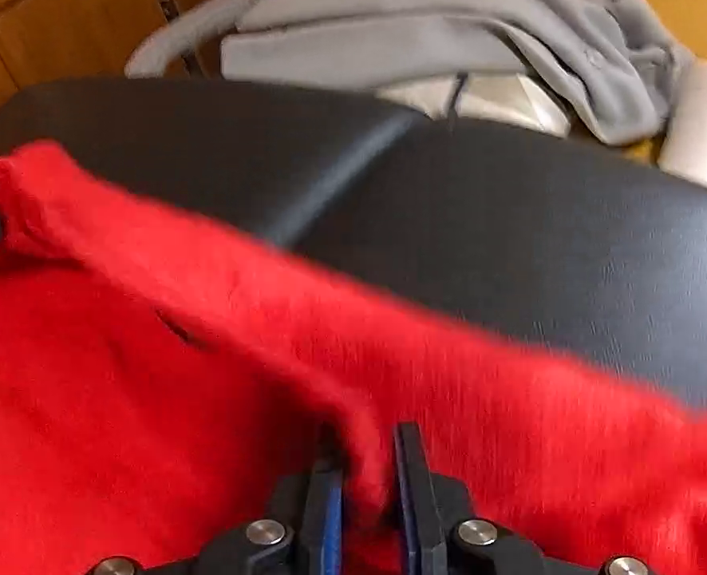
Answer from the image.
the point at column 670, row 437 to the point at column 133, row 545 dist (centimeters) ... 17.1
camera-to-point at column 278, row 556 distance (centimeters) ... 7.1
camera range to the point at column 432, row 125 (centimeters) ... 30.5
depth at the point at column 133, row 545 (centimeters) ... 13.7
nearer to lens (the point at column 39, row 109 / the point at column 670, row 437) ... point at column 670, row 437
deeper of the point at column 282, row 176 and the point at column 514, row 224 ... point at column 282, row 176
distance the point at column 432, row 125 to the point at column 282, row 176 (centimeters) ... 10.2
